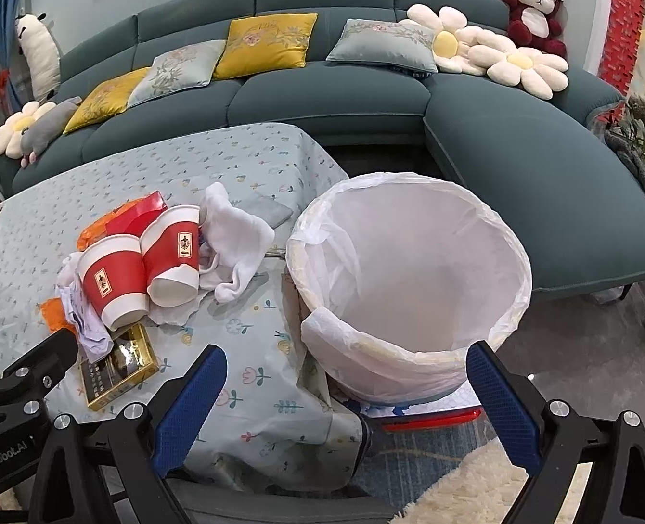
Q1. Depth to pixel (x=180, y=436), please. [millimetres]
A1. 71 mm.

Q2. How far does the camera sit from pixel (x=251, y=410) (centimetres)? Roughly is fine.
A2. 21 cm.

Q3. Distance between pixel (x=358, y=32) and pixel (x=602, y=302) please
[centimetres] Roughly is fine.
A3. 141 cm.

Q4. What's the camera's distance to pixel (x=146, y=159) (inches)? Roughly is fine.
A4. 20 in.

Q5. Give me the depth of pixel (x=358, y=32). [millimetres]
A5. 920 mm.

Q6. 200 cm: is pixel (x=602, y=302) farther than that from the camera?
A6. Nope.

